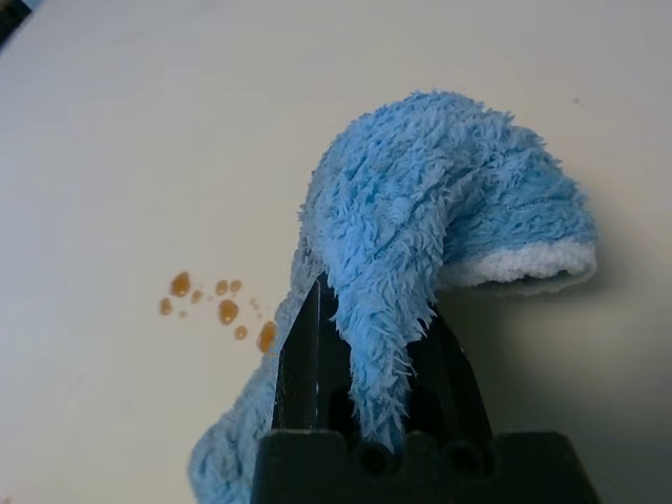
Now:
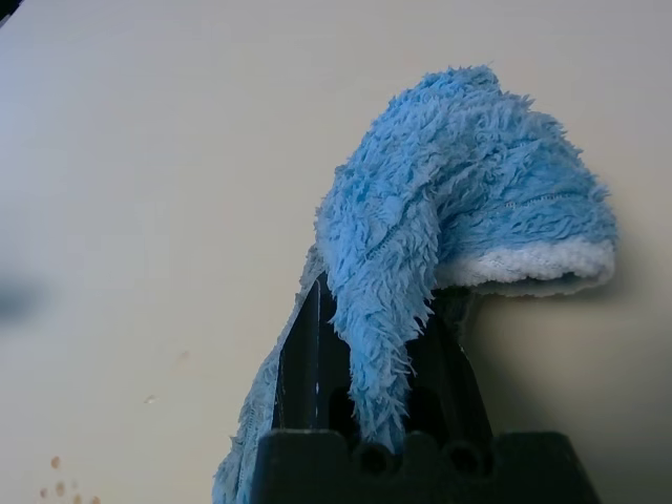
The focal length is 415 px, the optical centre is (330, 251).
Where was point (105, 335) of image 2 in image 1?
[18, 393]
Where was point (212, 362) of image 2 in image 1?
[88, 385]
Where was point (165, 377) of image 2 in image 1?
[59, 405]
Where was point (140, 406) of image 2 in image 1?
[42, 430]
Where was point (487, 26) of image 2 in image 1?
[252, 129]
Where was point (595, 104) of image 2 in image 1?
[295, 171]
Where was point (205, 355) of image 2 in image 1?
[84, 382]
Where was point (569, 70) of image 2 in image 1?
[286, 152]
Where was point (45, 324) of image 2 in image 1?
out of view
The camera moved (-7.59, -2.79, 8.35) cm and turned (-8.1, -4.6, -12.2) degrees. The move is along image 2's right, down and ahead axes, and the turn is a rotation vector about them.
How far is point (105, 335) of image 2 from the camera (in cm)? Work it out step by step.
Same point in image 1: (18, 393)
Lens distortion: small
Without the rotation = (18, 393) rotated by (8.1, 4.6, 12.2) degrees = (59, 265)
Disparity in y = 265 - 335 = -70 px
Pixels from centre = 265 - 251 = 14 px
Depth = (focal length * move down - pixels from centre * move ahead) / disparity = (415 * (-2.79) - 14 * 8.35) / (-70) = (-1157.85 - 116.9) / (-70) = -1274.75 / (-70) = 18.2 cm
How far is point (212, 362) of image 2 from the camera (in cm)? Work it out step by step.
Same point in image 1: (88, 385)
Lens distortion: small
Without the rotation = (88, 385) rotated by (8.1, 4.6, 12.2) degrees = (121, 272)
Disparity in x = 121 - 212 = -91 px
Pixels from centre = 121 - 330 = -209 px
Depth = (focal length * move right - pixels from centre * move ahead) / disparity = (415 * (-7.59) - (-209) * 8.35) / (-91) = (-3149.85 - (-1745.15)) / (-91) = -1404.7 / (-91) = 15.4 cm
